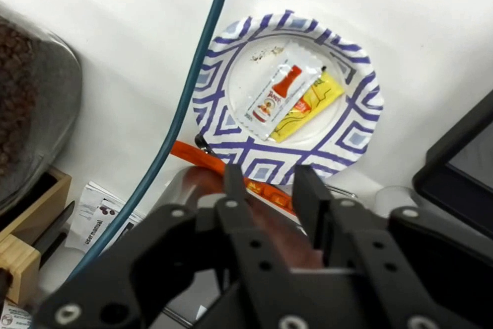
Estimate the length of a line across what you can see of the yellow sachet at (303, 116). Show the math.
Real size ~ 7.2 cm
Edges: (283, 141), (335, 80)
Apparent size = sqrt((335 - 283)**2 + (141 - 80)**2) = 80 px
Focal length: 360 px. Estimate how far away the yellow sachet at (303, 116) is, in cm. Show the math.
Distance = focal length * real size / apparent size = 360 * 7.2 / 80 = 32.4 cm
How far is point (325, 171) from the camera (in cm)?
30.5
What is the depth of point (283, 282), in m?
0.081
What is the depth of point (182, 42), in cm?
33.0
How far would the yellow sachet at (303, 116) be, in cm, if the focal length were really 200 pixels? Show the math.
Distance = focal length * real size / apparent size = 200 * 7.2 / 80 = 18.0 cm
